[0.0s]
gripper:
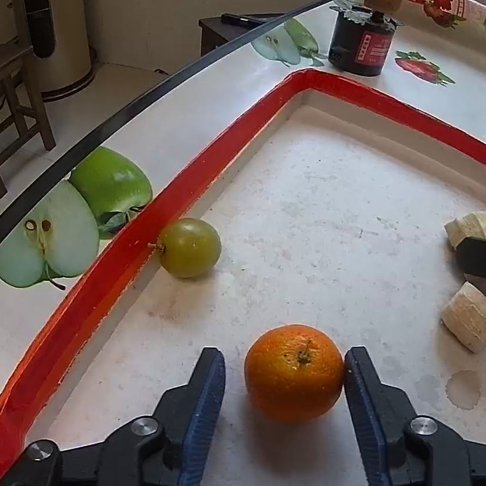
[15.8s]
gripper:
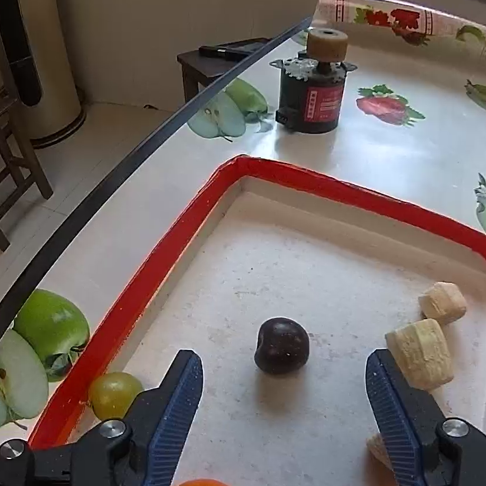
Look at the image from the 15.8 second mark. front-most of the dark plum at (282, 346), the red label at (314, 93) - The dark plum.
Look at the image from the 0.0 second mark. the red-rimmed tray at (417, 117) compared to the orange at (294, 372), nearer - The orange.
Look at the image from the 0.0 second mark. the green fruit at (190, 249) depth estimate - 15 centimeters.
